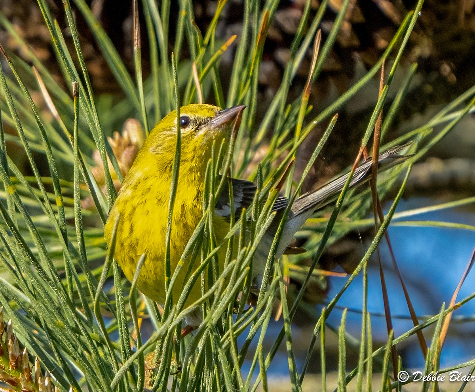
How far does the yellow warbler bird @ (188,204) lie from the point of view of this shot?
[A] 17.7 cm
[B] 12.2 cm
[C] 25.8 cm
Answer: [C] 25.8 cm
